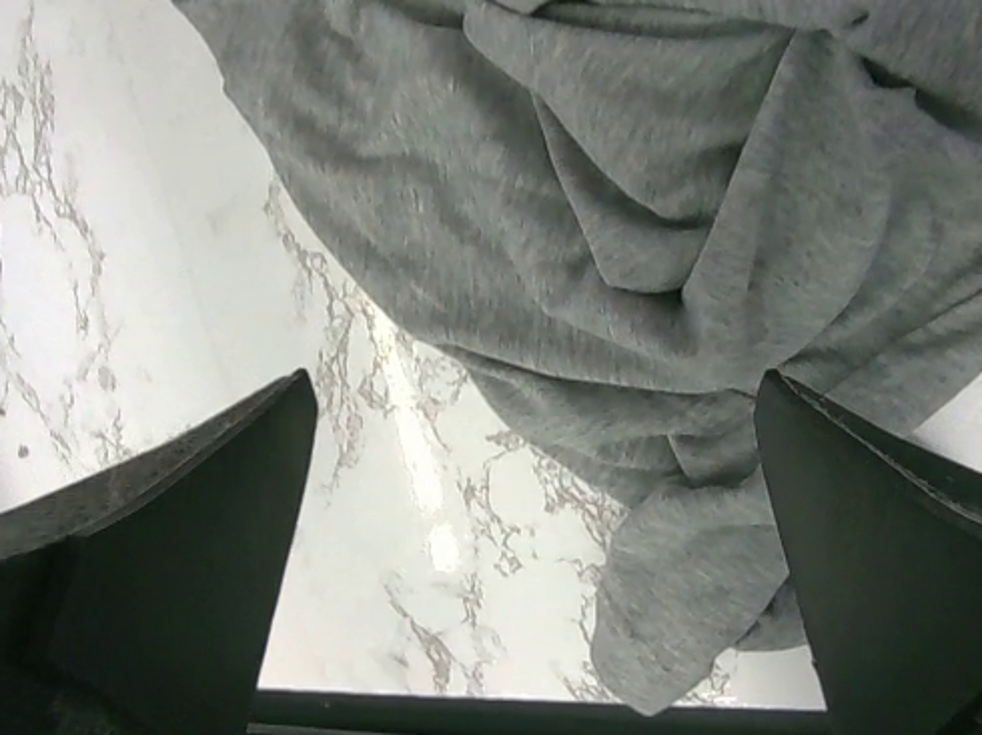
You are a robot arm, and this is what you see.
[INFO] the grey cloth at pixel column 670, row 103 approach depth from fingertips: 3 inches
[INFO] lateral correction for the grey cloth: right
